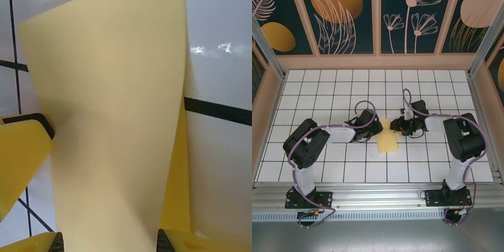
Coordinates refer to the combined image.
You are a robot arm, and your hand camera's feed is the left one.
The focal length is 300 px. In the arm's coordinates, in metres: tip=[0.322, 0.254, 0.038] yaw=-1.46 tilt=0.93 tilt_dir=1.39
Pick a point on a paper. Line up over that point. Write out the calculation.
Paper: pixel (111, 116)
Where the gripper would land: (166, 219)
Offset right in the picture ≈ -0.028 m
Offset up in the picture ≈ 0.034 m
Picture right, in the arm's axes = (cos(yaw), sin(yaw)) = (cos(-1.46), sin(-1.46)) = (0.111, -0.994)
Picture up, in the arm's axes = (-sin(yaw), cos(yaw)) = (0.994, 0.111)
Move = offset right × picture right + offset up × picture up = -0.028 × (0.111, -0.994) + 0.034 × (0.994, 0.111) = (0.031, 0.032) m
Target = tip + move = (0.322, 0.254) + (0.031, 0.032) = (0.353, 0.286) m
Distance to move = √(0.031² + 0.032²) = 0.045 m
Lined up already (within 0.02 m)? 0.045 ≥ 0.02, so no
